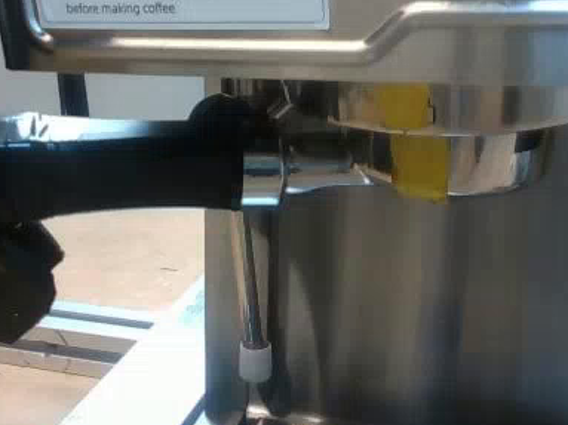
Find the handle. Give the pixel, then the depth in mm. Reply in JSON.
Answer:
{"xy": [109, 169], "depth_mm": 250}

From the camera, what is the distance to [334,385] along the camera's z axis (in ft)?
1.19

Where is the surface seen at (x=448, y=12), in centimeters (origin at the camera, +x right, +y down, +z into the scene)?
(3.4, -4.1, 18.8)

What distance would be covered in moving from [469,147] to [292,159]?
52mm

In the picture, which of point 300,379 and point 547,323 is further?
point 300,379

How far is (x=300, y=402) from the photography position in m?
0.37

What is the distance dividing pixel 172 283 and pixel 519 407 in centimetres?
32.6

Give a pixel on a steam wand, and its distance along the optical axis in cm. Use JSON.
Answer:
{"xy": [248, 283], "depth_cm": 35.5}

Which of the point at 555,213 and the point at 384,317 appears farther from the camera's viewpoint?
the point at 384,317

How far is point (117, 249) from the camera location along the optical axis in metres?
0.68

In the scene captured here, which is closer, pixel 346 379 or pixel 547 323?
pixel 547 323

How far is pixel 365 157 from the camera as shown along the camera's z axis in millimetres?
258

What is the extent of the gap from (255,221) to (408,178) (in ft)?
0.36

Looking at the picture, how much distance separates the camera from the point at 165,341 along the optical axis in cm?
43.9

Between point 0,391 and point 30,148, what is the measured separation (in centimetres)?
30.3

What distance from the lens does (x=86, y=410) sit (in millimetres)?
387

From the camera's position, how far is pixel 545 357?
328mm

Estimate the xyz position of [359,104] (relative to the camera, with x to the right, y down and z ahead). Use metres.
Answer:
(0.018, -0.026, 0.222)

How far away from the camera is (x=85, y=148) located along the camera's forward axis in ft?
0.81
